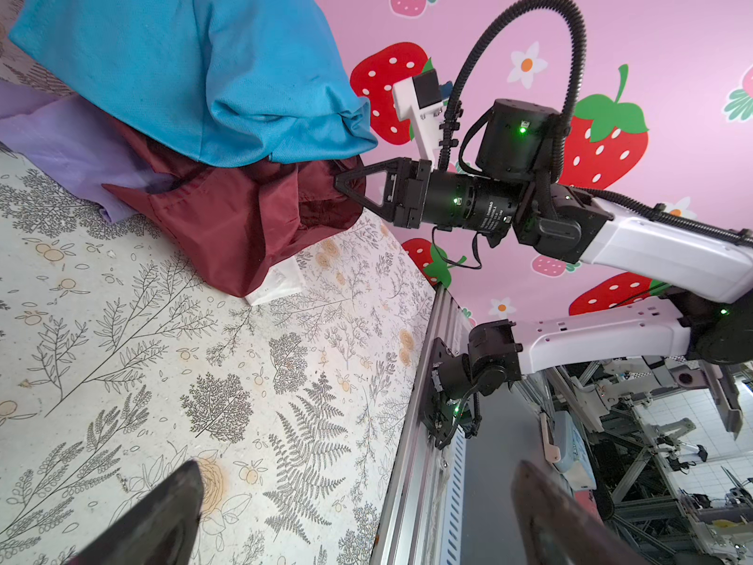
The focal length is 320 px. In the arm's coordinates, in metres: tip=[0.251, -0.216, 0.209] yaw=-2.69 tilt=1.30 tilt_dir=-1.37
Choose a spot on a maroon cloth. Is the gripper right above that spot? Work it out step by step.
Maroon cloth: pixel (234, 230)
Where the gripper would land: (154, 549)
Offset right in the picture ≈ -0.036 m (measured parallel to the ground, though from here the point appears right of the landing spot)
Offset up in the picture ≈ 0.217 m
Picture right, in the arm's axes = (cos(yaw), sin(yaw)) = (cos(-2.69), sin(-2.69)) = (-0.900, -0.436)
Picture up, in the arm's axes = (-sin(yaw), cos(yaw)) = (0.436, -0.900)
Move = offset right × picture right + offset up × picture up = -0.036 × (-0.900, -0.436) + 0.217 × (0.436, -0.900) = (0.127, -0.180) m
Goal = tip + move = (0.251, -0.216) + (0.127, -0.180) = (0.378, -0.396) m
Distance to move = √(0.127² + (-0.180)²) = 0.220 m
Lined up (within 0.02 m)? 0.220 ≥ 0.02, so no
